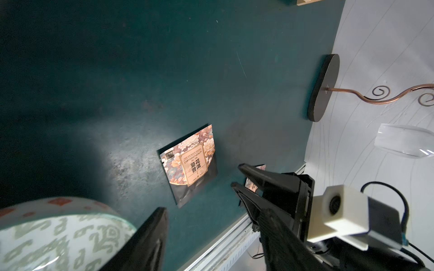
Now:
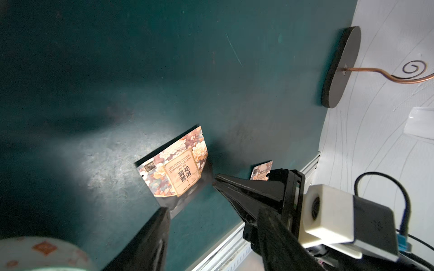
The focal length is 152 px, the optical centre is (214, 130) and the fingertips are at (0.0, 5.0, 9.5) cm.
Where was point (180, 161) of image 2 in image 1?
[193, 153]
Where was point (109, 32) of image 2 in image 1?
[154, 41]
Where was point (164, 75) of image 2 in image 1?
[188, 78]
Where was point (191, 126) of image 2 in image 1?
[204, 124]
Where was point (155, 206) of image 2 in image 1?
[169, 193]
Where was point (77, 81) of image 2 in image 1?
[127, 76]
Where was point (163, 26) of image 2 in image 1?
[192, 40]
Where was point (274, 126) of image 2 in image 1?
[268, 133]
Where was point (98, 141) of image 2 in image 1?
[134, 127]
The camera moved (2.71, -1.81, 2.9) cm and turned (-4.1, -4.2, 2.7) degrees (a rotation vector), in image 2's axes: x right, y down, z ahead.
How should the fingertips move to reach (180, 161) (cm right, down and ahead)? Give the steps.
Match in image 1: (193, 153)
Lens distortion: small
With the camera's turn undone = (193, 153) rotated by (4.1, 4.2, -2.7) degrees = (205, 143)
Disparity in x = 205 - 180 = 25 px
Pixels from centre = 205 - 214 = -9 px
Depth = (focal length * move right - pixels from centre * move ahead) / disparity = (152 * 2.71 - (-9) * 2.9) / 25 = (411.92 - (-26.1)) / 25 = 438.02 / 25 = 17.5 cm
Right of the camera ≈ -4.0 cm
Down from the camera ≈ 3.3 cm
Offset = (right, down, depth) - fingertips = (-4.0, 3.3, 17.5) - (0.0, 5.0, 9.5) = (-4.0, -1.7, 8.0) cm
Between the fingers? no
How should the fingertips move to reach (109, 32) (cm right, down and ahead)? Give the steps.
Match in image 1: (154, 41)
Lens distortion: small
With the camera's turn undone = (154, 41) rotated by (4.1, 4.2, -2.7) degrees = (160, 31)
Disparity in x = 160 - 109 = 51 px
Pixels from centre = 160 - 214 = -54 px
Depth = (focal length * move right - pixels from centre * move ahead) / disparity = (152 * 2.71 - (-54) * 2.9) / 51 = (411.92 - (-156.6)) / 51 = 568.52 / 51 = 11.1 cm
Right of the camera ≈ -7.7 cm
Down from the camera ≈ -6.7 cm
Offset = (right, down, depth) - fingertips = (-7.7, -6.7, 11.1) - (0.0, 5.0, 9.5) = (-7.7, -11.7, 1.6) cm
Between the fingers? no
